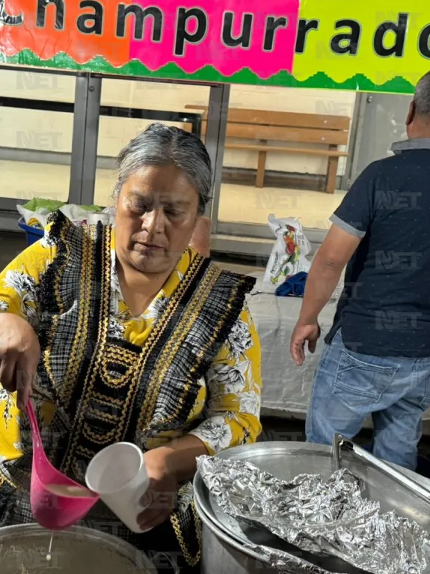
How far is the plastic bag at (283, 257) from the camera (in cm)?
323.8
